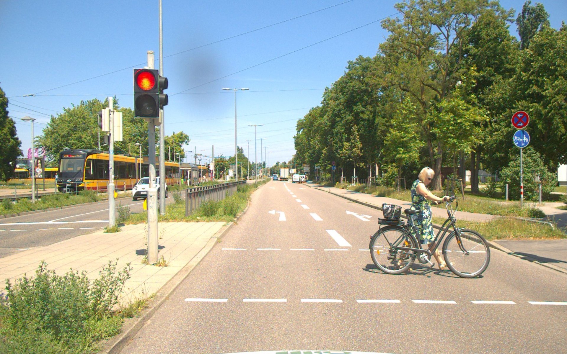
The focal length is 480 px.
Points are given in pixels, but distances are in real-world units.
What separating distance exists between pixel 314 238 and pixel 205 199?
819 cm

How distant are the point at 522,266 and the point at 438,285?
7.89 ft

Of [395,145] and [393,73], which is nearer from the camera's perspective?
[395,145]

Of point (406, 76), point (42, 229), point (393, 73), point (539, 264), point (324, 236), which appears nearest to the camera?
point (539, 264)

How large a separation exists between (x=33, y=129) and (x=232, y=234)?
623 inches

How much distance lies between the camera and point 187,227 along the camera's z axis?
13002mm

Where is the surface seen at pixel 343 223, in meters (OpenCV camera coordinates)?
(1.80, 1.51, 15.35)

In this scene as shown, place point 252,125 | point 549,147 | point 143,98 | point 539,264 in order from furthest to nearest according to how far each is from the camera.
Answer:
point 252,125, point 549,147, point 539,264, point 143,98

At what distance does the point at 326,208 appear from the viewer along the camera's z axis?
892 inches

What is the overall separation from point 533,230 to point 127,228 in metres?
10.4

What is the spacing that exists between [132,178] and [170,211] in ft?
105

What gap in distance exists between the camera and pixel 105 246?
940cm

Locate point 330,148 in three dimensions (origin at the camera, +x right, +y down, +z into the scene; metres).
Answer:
(6.21, -3.61, 70.75)

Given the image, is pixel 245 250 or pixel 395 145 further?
pixel 395 145

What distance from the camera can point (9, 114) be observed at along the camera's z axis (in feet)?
249

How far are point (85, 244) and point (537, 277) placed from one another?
8633mm

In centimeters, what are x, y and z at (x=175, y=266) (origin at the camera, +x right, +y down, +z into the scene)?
(-183, 143, 774)

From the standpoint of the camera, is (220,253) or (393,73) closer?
(220,253)

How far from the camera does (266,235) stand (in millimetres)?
11938

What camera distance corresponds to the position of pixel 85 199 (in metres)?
27.6

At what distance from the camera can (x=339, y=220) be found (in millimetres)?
16381

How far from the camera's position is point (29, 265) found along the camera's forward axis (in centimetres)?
741

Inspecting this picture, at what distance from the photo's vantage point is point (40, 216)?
2008 centimetres
